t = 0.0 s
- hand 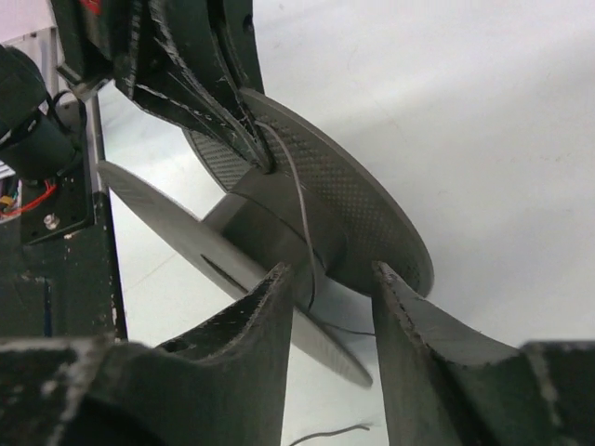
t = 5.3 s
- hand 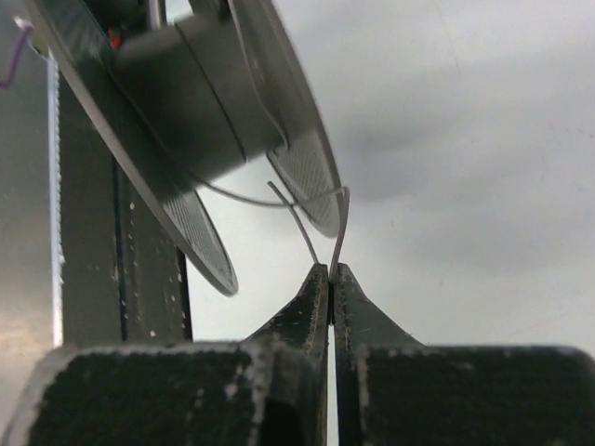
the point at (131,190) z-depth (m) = 0.42
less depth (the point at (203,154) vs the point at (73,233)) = point at (203,154)
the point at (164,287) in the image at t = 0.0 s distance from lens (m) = 0.37
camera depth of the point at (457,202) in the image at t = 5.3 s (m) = 0.38
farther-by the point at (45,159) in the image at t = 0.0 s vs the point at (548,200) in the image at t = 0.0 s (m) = 0.09
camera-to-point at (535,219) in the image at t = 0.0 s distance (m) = 0.33
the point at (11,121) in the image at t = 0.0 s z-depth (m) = 0.38
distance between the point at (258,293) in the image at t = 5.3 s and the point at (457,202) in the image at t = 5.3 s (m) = 0.22
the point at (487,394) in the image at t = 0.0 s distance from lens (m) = 0.05
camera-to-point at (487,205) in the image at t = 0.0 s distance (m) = 0.35
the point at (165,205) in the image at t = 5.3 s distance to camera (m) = 0.15
